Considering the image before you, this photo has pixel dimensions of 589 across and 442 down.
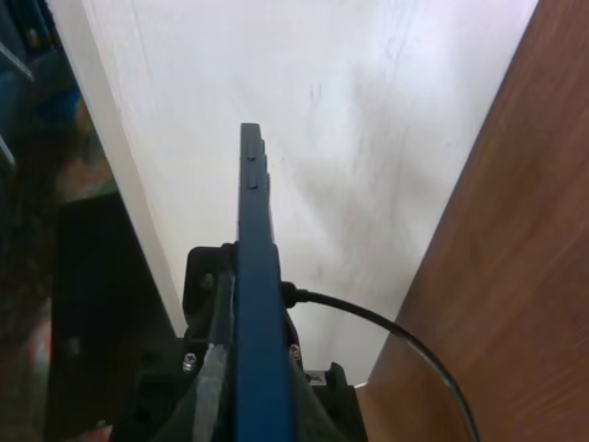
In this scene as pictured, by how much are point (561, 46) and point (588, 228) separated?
15.7 cm

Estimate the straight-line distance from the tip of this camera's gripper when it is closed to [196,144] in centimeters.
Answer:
29.1

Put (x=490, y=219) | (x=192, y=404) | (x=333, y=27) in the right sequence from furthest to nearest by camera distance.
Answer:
(x=490, y=219) > (x=333, y=27) > (x=192, y=404)

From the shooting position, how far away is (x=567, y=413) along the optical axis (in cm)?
43.0

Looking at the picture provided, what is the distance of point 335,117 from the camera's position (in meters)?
0.383

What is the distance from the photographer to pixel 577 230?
0.376 metres

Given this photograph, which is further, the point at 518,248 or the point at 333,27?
the point at 518,248

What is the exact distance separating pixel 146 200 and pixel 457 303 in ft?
1.431

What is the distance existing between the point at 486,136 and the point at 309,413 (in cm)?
46.0

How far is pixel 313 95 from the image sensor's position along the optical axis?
0.357 metres

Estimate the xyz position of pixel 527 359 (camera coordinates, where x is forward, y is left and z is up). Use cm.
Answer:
(46.8, -25.9, -15.5)

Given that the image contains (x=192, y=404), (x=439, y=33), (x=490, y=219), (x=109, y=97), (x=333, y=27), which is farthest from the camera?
(x=490, y=219)

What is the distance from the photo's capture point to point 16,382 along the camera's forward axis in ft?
5.666

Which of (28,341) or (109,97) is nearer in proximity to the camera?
(109,97)

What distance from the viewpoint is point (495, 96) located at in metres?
0.430

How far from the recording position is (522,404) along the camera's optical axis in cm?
48.9

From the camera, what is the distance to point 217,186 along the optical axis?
39.8cm

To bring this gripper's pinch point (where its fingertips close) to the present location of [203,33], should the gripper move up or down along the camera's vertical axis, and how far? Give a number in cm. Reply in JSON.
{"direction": "up", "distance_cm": 17.2}

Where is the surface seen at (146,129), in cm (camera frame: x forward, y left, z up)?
(32.6, 12.5, 7.7)

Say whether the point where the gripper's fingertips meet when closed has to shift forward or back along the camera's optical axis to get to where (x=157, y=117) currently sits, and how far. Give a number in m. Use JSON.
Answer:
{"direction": "forward", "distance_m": 0.227}

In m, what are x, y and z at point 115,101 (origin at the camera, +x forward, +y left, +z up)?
(0.300, 0.140, 0.094)

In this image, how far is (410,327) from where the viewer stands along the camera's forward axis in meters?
0.715

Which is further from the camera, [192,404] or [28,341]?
[28,341]

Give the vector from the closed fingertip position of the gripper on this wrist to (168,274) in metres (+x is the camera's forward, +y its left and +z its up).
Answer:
(0.382, 0.145, -0.031)

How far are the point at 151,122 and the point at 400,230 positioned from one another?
367 millimetres

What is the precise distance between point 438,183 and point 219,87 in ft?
1.018

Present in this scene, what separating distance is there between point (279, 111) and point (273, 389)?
0.311 meters
